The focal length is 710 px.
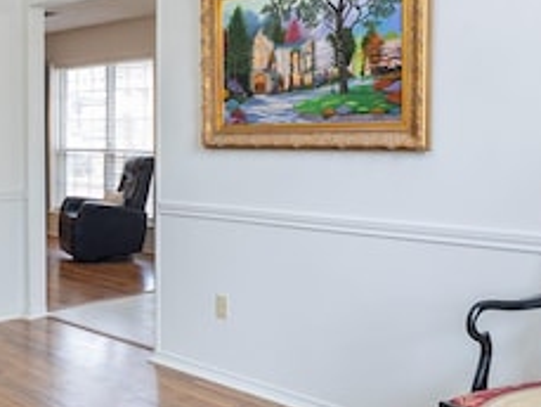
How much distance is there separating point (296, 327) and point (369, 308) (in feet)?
1.35

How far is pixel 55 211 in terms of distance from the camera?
843 centimetres

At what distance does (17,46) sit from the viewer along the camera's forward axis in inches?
183

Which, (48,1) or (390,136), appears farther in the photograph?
(48,1)

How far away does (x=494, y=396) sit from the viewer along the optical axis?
233 centimetres

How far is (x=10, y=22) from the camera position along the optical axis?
4.61 metres

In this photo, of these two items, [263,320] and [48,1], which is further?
[48,1]

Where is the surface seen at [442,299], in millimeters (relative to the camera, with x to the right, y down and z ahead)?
(642, 365, 3043)

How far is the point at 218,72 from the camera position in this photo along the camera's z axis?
360 cm

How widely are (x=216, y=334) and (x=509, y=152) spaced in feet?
5.65

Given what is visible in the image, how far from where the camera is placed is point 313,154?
3.34 meters

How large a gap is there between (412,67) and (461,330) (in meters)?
1.04

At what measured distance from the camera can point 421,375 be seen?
122 inches

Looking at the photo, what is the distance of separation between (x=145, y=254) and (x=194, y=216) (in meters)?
3.80

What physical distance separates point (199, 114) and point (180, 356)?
1.32 metres

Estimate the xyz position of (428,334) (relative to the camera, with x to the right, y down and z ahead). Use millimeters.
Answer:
(596, 513, 3090)

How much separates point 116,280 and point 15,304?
4.65 ft

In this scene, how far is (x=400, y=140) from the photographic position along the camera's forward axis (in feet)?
9.99

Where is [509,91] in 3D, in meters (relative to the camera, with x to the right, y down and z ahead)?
(0.84, -0.42, 2.83)

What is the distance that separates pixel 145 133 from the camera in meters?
7.66
